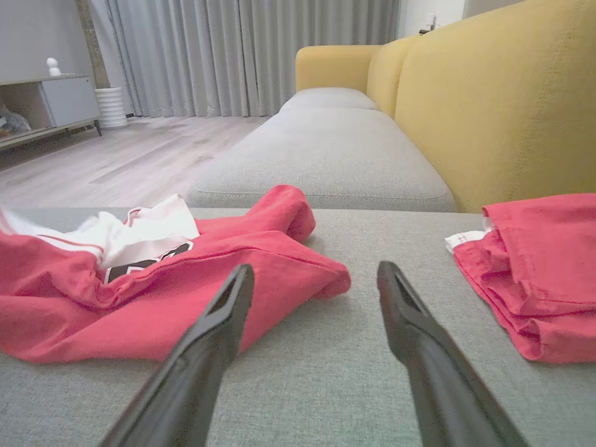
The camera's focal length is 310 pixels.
Which is farther away in this picture, point (199, 285) or point (245, 146)? Reply in plain English. Answer: point (245, 146)
Could you estimate how much farther point (166, 28) is from the camera than point (297, 257)? Reply in plain English. Answer: 316.5 centimetres farther.
How far back from the lens is point (377, 25)? Reply in plain English. Answer: About 315.1 centimetres.
Give the depth of point (126, 28) relative to the camera. Reply in plain English. Answer: Somewhere near 341.7 centimetres.
depth of point (268, 208)
Reply in plain English. Answer: Point (268, 208) sits about 28.7 centimetres away.
Distance, point (199, 285) to point (268, 208)? Reply in plain English. Answer: roughly 10.3 centimetres
Give me the direct distance from point (126, 28) to point (377, 25). Reply in plain English. Answer: Estimated: 262.9 centimetres.
